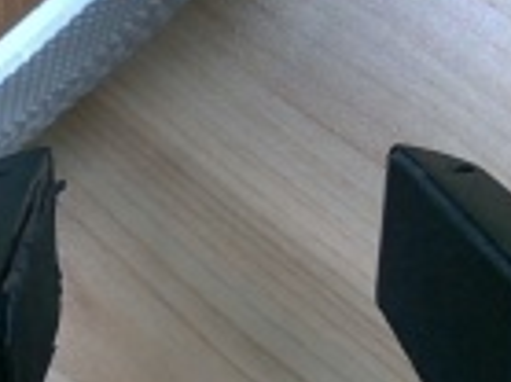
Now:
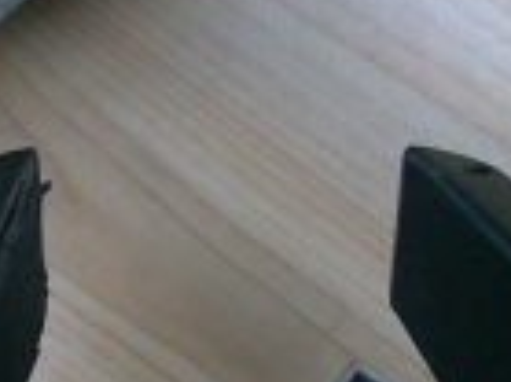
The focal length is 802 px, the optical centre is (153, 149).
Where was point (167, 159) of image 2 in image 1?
[179, 266]
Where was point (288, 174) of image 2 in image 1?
[300, 284]
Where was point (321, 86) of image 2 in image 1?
[336, 194]
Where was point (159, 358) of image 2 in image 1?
out of view
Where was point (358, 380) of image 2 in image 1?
out of view
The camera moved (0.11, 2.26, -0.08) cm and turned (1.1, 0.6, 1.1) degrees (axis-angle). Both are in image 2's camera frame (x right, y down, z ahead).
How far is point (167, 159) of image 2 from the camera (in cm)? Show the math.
Match in image 1: (179, 266)
Lens distortion: small
Corrected for the turn = (179, 266) rotated by (-1.1, -0.6, -1.1) degrees = (173, 281)
Shift in y = 281 − 159 = 122 px
Pixels from centre = 281 − 149 = 132 px
Depth = (focal length × move down − pixels from centre × move ahead) / shift = (802 × 2.26 − 132 × (-0.08)) / 122 = (1812.52 − (-10.56)) / 122 = 1823.08 / 122 = 14.9 cm
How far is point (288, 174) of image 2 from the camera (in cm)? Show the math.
Match in image 1: (300, 284)
Lens distortion: small
Corrected for the turn = (300, 284) rotated by (-1.1, -0.6, -1.1) degrees = (295, 297)
Shift in y = 297 − 174 = 123 px
Pixels from centre = 297 − 149 = 148 px
Depth = (focal length × move down − pixels from centre × move ahead) / shift = (802 × 2.26 − 148 × (-0.08)) / 123 = (1812.52 − (-11.84)) / 123 = 1824.36 / 123 = 14.8 cm
